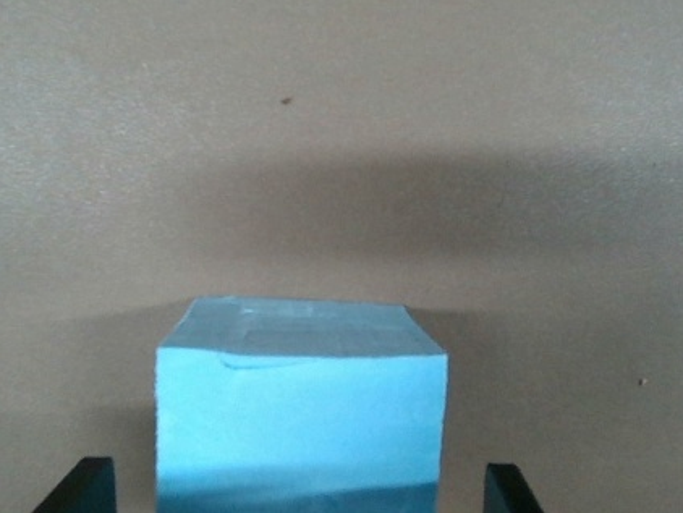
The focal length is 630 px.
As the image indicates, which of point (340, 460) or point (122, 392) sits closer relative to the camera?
point (340, 460)

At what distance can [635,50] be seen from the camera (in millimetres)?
179

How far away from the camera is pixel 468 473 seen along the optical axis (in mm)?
188

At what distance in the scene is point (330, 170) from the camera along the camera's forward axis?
6.89 inches

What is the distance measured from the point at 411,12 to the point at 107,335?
0.123 m

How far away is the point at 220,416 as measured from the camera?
0.397 feet

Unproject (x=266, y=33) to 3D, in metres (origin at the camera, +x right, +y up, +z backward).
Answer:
(-0.020, 0.060, -0.170)

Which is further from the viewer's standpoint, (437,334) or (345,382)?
(437,334)

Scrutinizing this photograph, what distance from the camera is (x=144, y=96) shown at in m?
0.169

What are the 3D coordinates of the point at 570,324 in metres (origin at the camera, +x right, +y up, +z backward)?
(0.068, -0.020, -0.186)

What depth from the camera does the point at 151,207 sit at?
0.172 metres

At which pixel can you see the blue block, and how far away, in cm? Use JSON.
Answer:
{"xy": [300, 426], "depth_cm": 12.3}

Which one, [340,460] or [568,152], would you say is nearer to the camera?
[340,460]

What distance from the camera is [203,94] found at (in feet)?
0.558

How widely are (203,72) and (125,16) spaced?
25 mm

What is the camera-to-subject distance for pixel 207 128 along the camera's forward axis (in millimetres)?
171

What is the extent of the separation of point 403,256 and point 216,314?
56mm

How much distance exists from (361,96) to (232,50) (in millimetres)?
37
